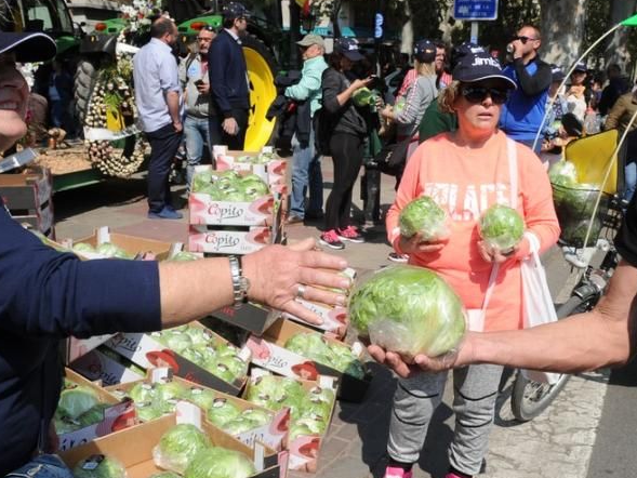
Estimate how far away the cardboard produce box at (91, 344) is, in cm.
359.2
